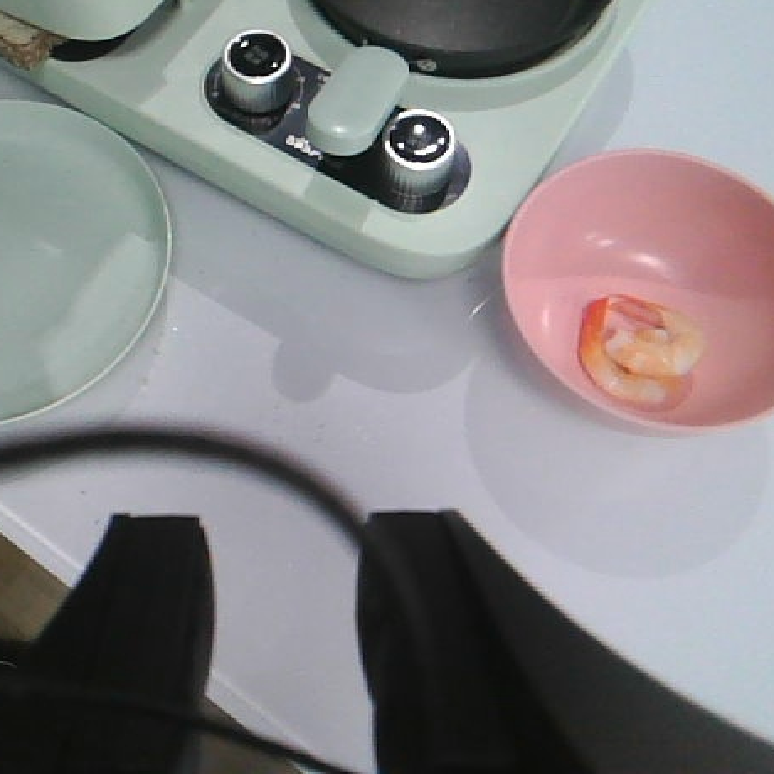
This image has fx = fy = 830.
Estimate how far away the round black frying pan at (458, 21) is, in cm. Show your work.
Real span ≈ 12.3 cm
Opposite edges: (330, 21), (596, 21)
Apparent span = 596 − 330 = 266 px
Depth = focal length × real span / apparent span = 830 × 12.3 / 266 = 38.4 cm
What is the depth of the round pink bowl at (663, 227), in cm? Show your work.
Real span ≈ 12.4 cm
Opposite edges: (657, 152), (657, 426)
Apparent span = 426 − 152 = 274 px
Depth = focal length × real span / apparent span = 830 × 12.4 / 274 = 37.6 cm
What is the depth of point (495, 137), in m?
0.38
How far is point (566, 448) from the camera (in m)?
0.39
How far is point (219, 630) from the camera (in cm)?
35.6
